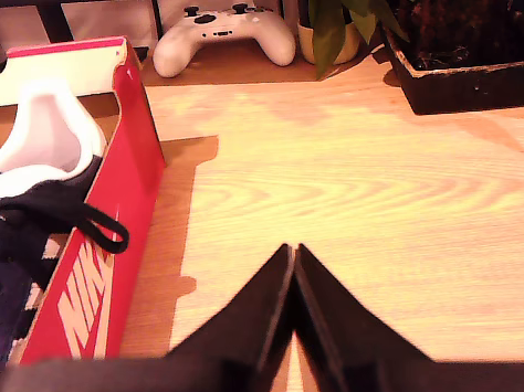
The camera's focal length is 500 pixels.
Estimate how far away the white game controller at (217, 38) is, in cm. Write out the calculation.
Real size ≈ 15.0 cm
Edges: (157, 44), (290, 31)
Size in pixels = √((290 − 157)² + (44 − 31)²) = 134 px
Distance = focal length × real size / size in pixels = 500 × 15.0 / 134 = 56.0 cm
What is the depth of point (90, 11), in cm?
61.6
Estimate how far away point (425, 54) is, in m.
0.48
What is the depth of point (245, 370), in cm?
6.9
